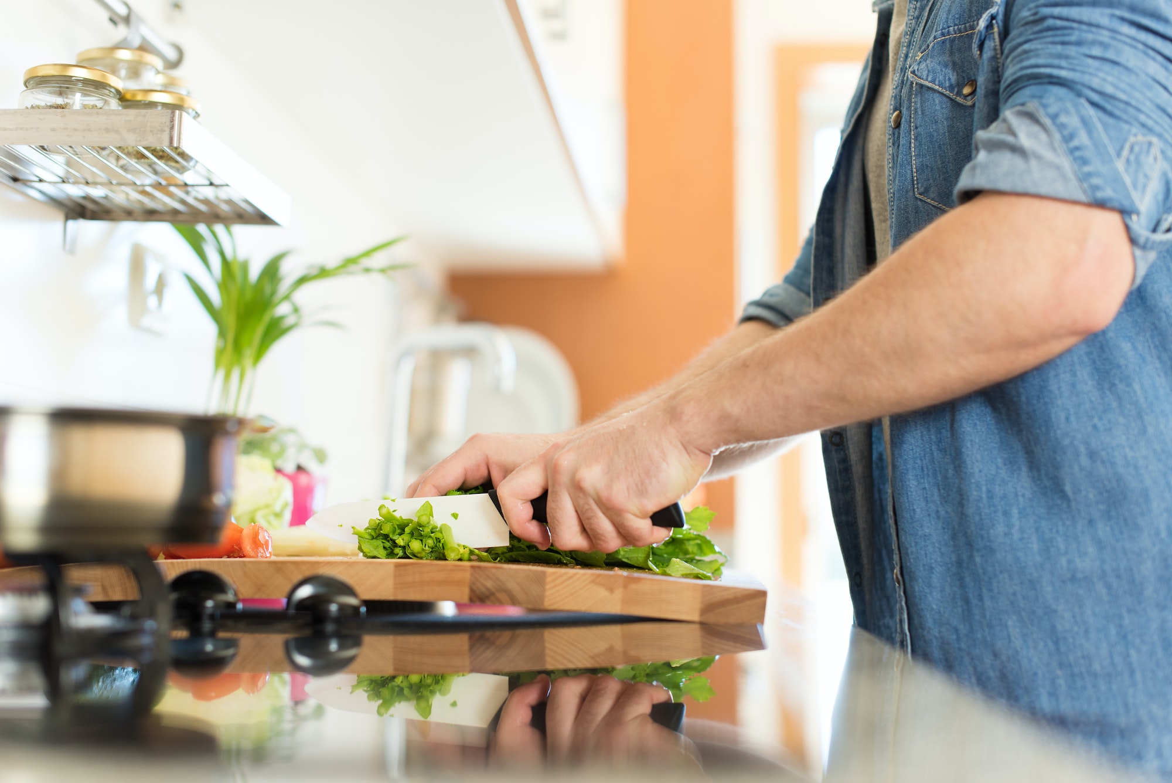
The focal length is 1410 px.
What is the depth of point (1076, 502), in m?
1.000
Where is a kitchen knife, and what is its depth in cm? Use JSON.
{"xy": [452, 511], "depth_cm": 116.3}
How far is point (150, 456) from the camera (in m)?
0.834
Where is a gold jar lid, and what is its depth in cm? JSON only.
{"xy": [72, 73], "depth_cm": 111.4}
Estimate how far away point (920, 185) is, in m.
1.121
